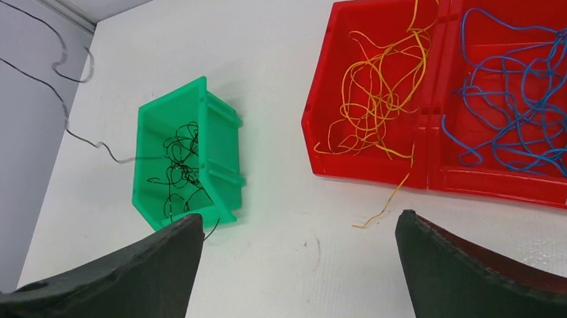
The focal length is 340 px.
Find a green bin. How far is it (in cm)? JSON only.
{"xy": [218, 185], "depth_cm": 39.9}
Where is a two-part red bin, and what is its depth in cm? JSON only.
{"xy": [527, 5], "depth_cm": 29.3}
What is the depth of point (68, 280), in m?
0.08
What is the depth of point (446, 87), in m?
0.28
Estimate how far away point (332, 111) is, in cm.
37.4
